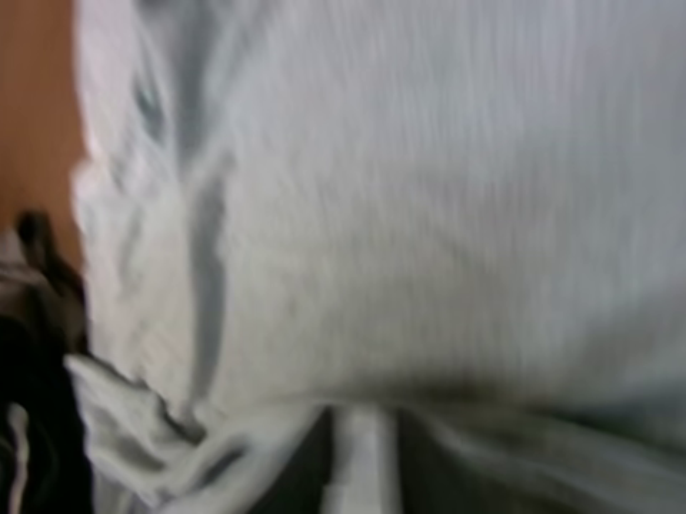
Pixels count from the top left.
> Which of these two is further from the camera: the spot at pixel (456, 321), the spot at pixel (583, 319)?
the spot at pixel (456, 321)
> How far does the camera sit from the spot at pixel (59, 106) (meters)?
0.363m
> Where along the depth axis is the spot at pixel (422, 216), counting from the camera (meters)?
0.137m
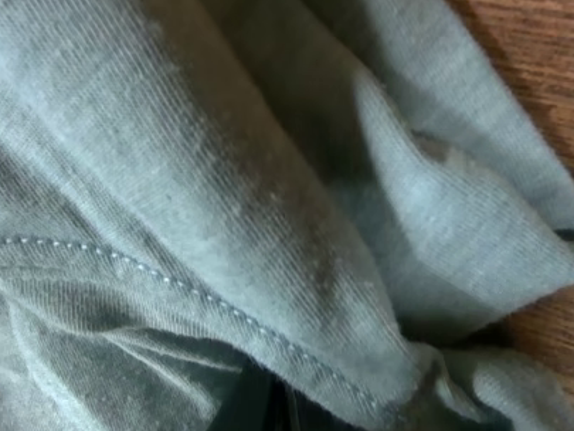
> Which of these two is further from the camera: the spot at pixel (21, 427), the spot at pixel (308, 274)?
the spot at pixel (21, 427)
> How far does the camera sit from the spot at pixel (501, 50) (meters)?
0.068m
> Where along the depth axis is the spot at pixel (247, 285), counting from the camera (meters)?
0.079m
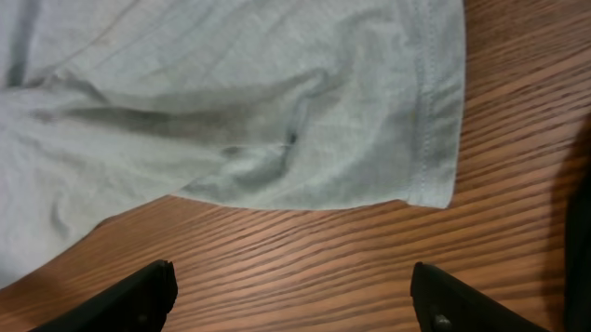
> Which of these two is further from the camera: the spot at pixel (217, 316), the spot at pixel (279, 59)?
the spot at pixel (217, 316)
> How far does the camera sit from the spot at pixel (381, 204) (meters)?
0.190m
> Where along the depth axis is the spot at pixel (537, 80), counting from the camera (meters)?
0.145m
